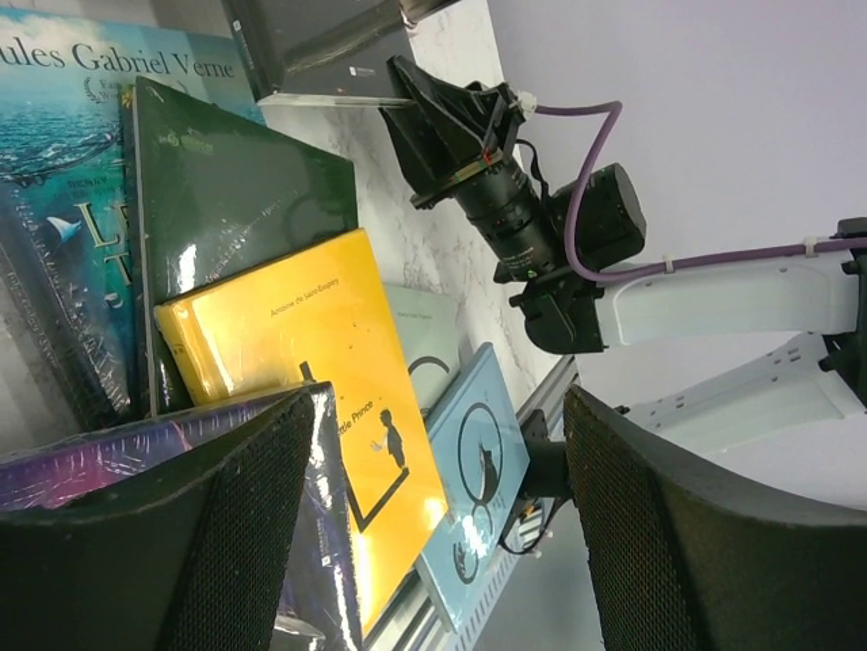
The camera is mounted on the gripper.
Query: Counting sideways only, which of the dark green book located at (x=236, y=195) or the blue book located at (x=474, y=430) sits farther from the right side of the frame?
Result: the dark green book
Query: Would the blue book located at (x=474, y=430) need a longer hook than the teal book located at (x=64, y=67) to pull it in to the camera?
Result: yes
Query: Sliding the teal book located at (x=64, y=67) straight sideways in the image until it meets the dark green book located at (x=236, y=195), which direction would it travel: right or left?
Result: right
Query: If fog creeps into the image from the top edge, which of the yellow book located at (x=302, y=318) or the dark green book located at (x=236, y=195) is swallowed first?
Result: the dark green book
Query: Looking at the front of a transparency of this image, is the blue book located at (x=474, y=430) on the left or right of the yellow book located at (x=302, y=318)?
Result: right
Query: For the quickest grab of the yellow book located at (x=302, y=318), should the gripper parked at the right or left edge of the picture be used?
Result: left
